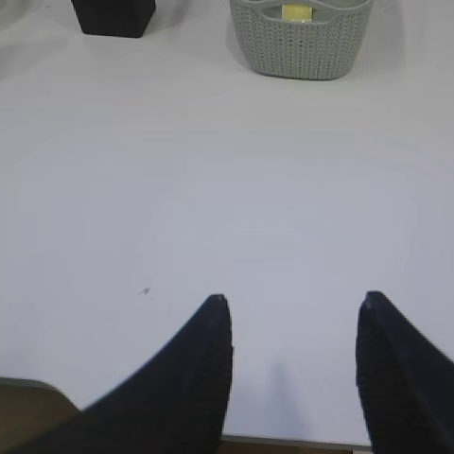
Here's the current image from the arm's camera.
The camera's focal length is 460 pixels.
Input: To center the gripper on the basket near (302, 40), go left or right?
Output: right
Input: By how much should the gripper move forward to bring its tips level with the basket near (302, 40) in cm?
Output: 40.7 centimeters
